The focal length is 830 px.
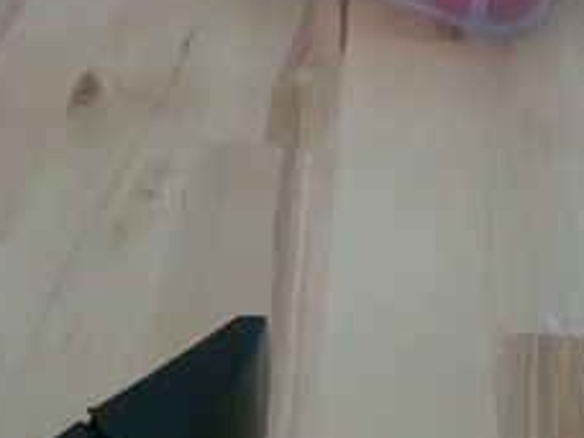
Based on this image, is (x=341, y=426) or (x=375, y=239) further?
(x=375, y=239)

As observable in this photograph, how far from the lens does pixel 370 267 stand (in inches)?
8.41

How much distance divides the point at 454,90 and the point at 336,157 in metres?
0.05

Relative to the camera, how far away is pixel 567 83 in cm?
26.4

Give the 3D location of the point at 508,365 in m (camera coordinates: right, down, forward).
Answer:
(0.052, 0.035, 0.196)

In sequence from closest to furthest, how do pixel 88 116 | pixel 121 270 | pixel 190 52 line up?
1. pixel 121 270
2. pixel 88 116
3. pixel 190 52

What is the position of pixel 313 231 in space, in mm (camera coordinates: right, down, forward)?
(6, 3, 221)

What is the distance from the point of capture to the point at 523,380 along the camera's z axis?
19.3 centimetres

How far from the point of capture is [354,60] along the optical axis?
266 millimetres

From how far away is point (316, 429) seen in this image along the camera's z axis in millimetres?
185

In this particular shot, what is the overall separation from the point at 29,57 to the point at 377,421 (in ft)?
0.52

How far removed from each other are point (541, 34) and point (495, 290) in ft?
0.37

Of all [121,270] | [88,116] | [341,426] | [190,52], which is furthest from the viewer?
[190,52]

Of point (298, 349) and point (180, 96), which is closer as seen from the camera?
point (298, 349)

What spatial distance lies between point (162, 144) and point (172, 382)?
0.16 m

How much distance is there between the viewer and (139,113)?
247 millimetres

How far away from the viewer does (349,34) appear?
0.28 meters

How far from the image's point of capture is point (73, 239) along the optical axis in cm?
21.7

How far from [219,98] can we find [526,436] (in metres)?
0.13

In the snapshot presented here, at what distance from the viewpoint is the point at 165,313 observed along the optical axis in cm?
20.4

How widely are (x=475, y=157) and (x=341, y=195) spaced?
4.3 centimetres

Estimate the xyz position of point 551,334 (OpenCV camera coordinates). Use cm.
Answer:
(6.5, 2.9, 20.2)

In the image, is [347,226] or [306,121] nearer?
[347,226]
